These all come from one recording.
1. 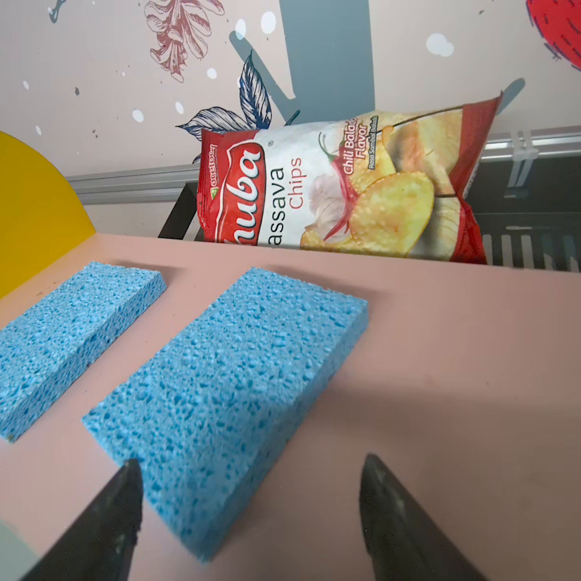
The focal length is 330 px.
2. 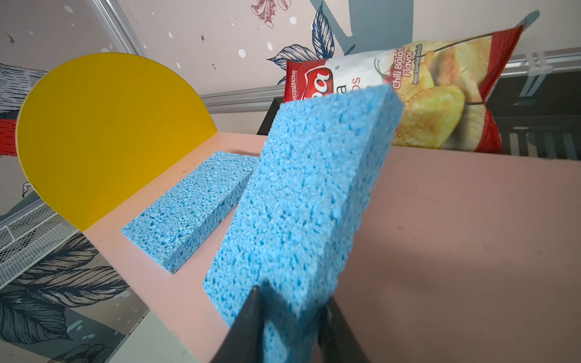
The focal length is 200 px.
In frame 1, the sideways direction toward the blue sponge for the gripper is left.
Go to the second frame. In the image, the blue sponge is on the left.
